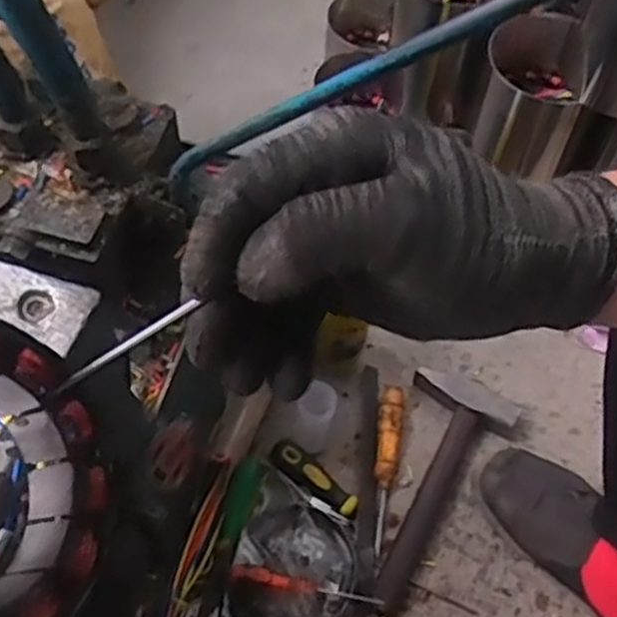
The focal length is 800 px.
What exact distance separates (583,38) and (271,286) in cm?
61.3

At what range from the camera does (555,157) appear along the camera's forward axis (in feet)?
2.568

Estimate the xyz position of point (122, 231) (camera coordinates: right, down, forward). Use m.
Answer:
(-0.136, -0.056, 0.595)

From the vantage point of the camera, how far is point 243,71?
1.182 meters

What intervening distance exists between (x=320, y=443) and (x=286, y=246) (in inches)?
24.96

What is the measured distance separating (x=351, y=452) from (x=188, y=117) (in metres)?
0.567

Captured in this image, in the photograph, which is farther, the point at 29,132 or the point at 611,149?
the point at 611,149

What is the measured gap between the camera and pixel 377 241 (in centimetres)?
25.4

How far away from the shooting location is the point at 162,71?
1.198 m

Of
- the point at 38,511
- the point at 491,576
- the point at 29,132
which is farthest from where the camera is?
the point at 491,576

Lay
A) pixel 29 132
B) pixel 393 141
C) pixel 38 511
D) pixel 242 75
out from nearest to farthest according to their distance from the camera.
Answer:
1. pixel 393 141
2. pixel 38 511
3. pixel 29 132
4. pixel 242 75

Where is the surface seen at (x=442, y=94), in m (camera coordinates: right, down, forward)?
(0.154, -0.243, 0.929)

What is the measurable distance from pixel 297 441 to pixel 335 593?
0.616 ft

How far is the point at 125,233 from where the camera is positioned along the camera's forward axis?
1.955 feet

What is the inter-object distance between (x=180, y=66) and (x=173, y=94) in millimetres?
45

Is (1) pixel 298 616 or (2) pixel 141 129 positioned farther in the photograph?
(1) pixel 298 616

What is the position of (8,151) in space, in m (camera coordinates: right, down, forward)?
(-0.220, -0.114, 0.601)

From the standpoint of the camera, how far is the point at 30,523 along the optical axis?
0.298 metres

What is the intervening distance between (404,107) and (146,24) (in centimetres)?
50.3

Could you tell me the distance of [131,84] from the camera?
119.6 centimetres

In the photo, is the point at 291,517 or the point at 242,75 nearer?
the point at 291,517

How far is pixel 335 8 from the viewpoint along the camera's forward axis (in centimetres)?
104.7

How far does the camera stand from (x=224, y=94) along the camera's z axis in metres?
1.162
